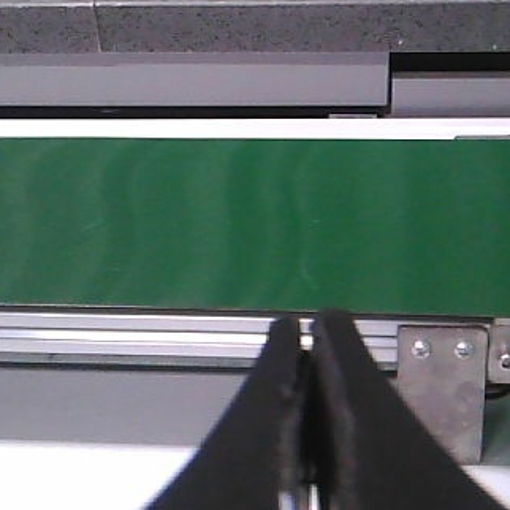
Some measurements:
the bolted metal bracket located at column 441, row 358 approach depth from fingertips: 15 cm
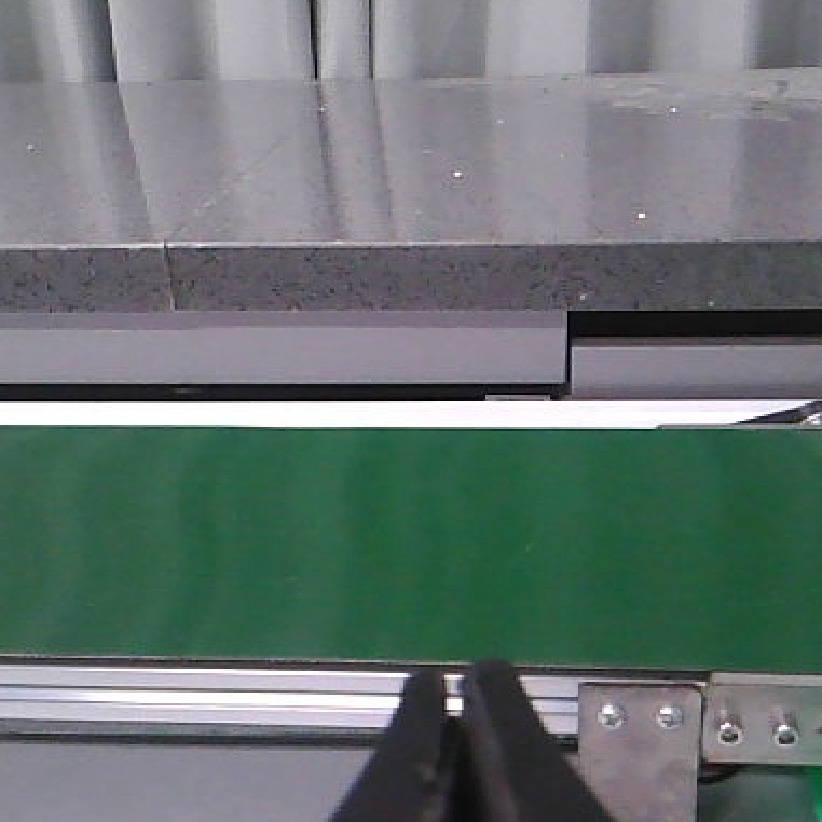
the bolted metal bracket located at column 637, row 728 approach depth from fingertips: 15 cm
